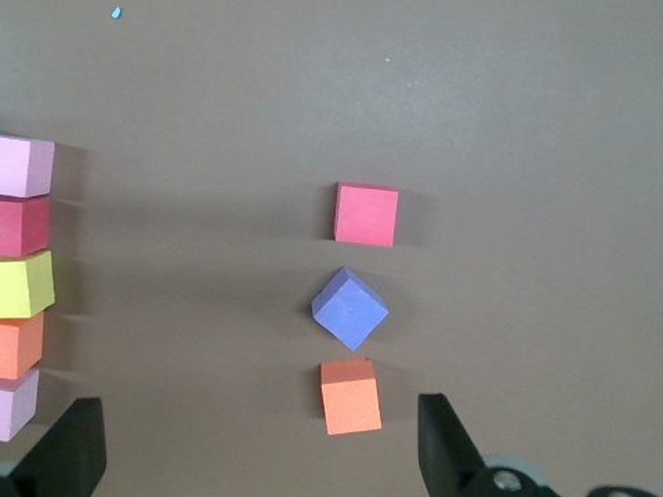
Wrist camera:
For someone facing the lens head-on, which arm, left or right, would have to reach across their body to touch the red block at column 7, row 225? Left
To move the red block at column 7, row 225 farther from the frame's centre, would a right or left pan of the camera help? Right
